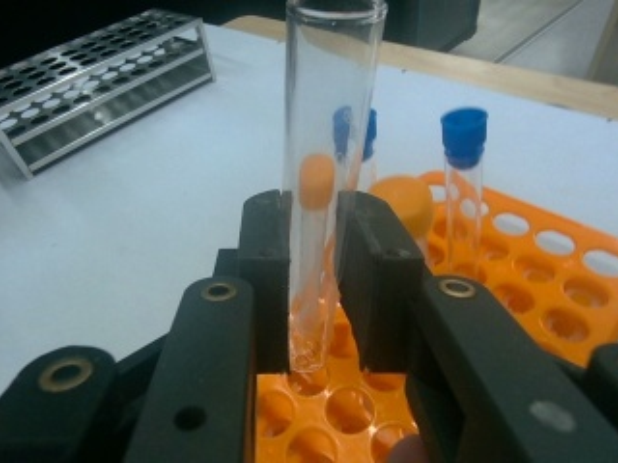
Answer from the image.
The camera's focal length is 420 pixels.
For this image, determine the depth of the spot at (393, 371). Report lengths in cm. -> roughly 8.6 centimetres
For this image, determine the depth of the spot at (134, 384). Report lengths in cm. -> roughly 6.6 centimetres
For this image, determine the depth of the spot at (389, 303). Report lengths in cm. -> roughly 8.0 centimetres
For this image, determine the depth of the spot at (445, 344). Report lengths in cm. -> roughly 6.6 centimetres
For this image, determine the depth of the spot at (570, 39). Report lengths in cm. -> roughly 202.4 centimetres
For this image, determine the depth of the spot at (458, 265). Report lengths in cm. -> roughly 20.4 centimetres
